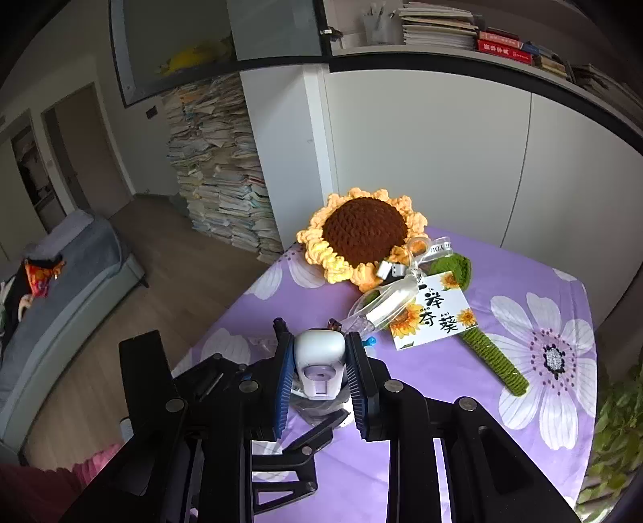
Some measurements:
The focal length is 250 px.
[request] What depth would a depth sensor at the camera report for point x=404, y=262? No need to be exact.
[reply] 12 inches
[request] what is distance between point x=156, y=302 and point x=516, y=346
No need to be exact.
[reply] 57 inches
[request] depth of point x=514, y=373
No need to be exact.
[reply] 8 inches
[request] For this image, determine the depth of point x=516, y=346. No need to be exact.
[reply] 10 inches
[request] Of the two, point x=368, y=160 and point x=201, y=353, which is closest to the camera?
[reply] point x=201, y=353
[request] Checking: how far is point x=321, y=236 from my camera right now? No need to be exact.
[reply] 15 inches
